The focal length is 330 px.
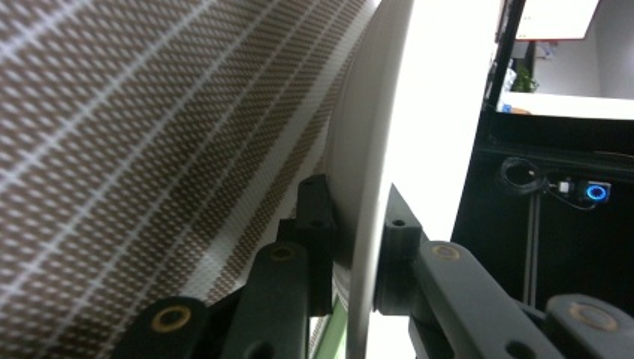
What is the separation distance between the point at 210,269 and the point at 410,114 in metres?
0.138

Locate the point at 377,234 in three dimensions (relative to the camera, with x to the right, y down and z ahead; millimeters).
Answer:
(12, 11, 64)

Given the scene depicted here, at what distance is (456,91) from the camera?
0.201 m

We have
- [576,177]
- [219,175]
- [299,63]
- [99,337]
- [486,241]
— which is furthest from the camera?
[486,241]

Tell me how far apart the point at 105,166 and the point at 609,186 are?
1.485 metres

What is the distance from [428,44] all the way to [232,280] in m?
0.148

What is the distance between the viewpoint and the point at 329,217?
0.260ft

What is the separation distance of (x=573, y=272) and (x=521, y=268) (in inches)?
6.25

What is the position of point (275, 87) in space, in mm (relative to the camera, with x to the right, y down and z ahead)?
(-14, -32, 111)

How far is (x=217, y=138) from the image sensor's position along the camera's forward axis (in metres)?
0.090

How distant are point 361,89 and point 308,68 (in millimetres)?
60

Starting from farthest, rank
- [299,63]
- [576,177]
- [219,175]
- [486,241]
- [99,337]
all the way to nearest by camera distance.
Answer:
1. [486,241]
2. [576,177]
3. [299,63]
4. [219,175]
5. [99,337]

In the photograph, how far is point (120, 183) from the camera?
6.6cm

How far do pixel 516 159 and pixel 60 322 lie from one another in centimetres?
144.1

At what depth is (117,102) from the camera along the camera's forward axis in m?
0.062

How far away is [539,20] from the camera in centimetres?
152.4

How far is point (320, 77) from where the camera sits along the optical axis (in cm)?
14.2

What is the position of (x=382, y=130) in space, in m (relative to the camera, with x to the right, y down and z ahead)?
(0.012, -0.009, 0.060)

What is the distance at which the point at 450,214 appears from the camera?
8.74 inches

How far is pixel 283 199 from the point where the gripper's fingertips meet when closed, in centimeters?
2.9

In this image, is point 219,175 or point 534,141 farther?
point 534,141

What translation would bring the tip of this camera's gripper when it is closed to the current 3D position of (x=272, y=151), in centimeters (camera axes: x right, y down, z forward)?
(-2.6, -1.8, 0.5)

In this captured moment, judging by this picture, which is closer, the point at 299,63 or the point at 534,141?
the point at 299,63

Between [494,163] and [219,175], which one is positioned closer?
[219,175]

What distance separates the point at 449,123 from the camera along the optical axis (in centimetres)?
20.8

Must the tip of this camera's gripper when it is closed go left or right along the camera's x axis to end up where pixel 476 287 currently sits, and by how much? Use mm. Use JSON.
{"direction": "right", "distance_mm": 20}

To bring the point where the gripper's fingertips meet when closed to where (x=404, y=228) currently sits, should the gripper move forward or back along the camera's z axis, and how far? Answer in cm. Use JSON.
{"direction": "back", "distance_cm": 4.2}
